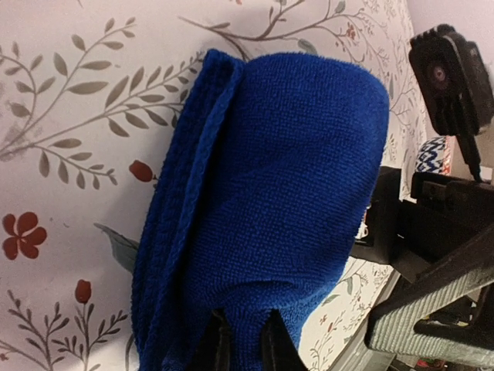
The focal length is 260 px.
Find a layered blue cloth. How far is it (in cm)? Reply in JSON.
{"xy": [266, 183], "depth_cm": 8.0}
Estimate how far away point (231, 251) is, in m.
0.079
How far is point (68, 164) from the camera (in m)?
0.071
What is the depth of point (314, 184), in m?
0.077
